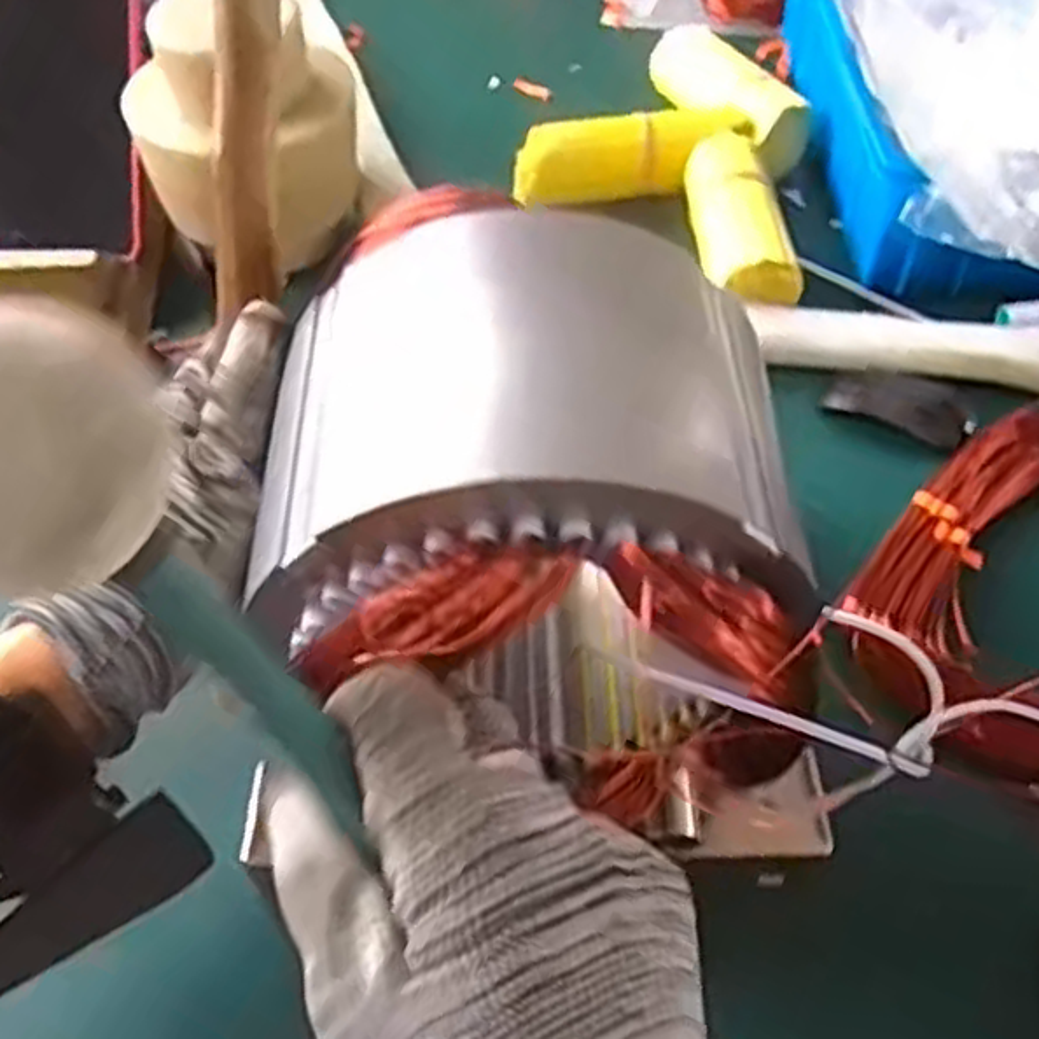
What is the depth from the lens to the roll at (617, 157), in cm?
62.1
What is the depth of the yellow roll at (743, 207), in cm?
58.7
